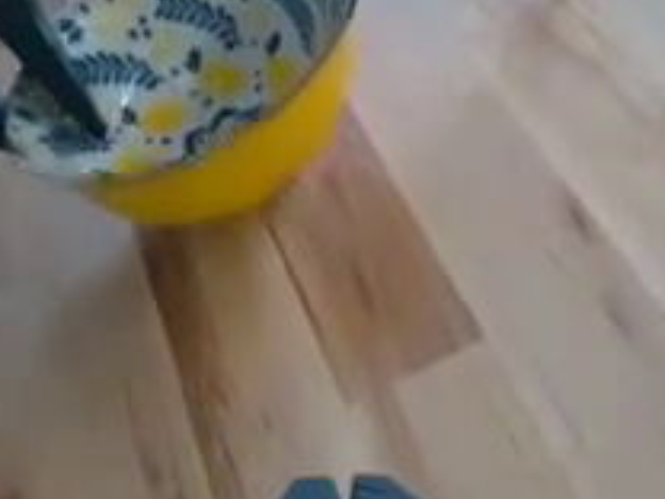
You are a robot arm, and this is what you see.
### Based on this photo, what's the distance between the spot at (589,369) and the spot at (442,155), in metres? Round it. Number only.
0.10

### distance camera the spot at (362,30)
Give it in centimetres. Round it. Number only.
40

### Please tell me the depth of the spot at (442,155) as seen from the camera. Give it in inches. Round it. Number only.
14

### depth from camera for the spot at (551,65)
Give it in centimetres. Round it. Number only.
36

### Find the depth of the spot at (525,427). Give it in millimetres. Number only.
272

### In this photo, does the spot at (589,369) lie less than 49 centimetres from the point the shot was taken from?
Yep

